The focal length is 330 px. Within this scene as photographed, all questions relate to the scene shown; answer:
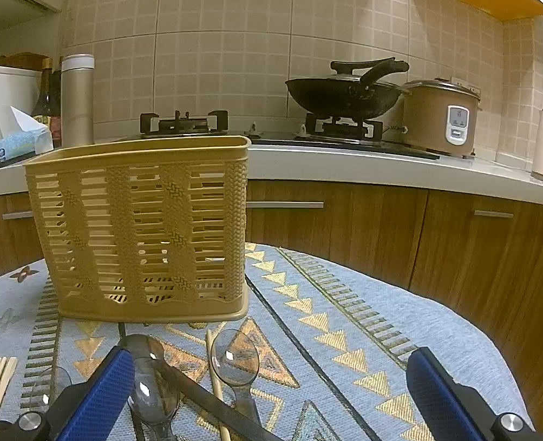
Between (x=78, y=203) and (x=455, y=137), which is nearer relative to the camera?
(x=78, y=203)

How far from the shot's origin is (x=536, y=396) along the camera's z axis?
67.2cm

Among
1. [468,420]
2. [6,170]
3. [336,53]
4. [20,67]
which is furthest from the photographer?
[336,53]

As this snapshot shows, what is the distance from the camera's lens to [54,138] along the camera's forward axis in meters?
0.780

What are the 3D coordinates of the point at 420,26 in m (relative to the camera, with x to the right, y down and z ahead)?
(0.564, -0.772, 1.041)

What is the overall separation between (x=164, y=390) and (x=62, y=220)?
154 mm

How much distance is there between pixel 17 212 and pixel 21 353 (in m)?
0.424

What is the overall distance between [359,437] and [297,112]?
1062 millimetres

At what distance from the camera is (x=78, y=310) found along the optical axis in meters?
0.258

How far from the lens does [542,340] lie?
69.4 cm

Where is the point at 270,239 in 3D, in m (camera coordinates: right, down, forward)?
(-0.001, 0.034, 0.602)

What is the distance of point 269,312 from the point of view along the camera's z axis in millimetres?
286

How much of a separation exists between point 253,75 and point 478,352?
1.034 metres

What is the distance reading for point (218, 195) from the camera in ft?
0.779

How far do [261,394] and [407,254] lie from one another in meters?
0.549

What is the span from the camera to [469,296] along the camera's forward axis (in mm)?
733

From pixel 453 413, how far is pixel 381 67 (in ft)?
2.106

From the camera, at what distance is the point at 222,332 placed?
10.14 inches

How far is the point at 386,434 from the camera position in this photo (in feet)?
0.539

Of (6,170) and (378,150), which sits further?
(378,150)

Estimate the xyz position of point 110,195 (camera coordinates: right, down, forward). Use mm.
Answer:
(-117, -21, 224)

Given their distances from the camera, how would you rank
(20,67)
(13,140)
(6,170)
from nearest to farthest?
1. (6,170)
2. (13,140)
3. (20,67)
